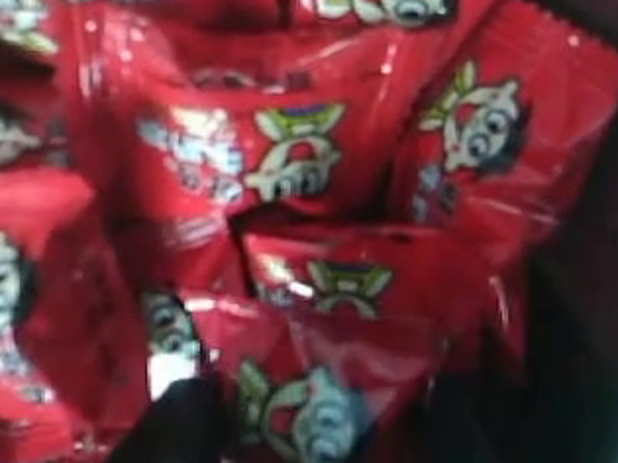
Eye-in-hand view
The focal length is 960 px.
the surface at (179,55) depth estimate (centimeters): 11
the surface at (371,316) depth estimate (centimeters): 11
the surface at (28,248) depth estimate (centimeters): 11
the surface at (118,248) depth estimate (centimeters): 12
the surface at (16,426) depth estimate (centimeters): 13
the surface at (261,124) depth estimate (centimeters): 11
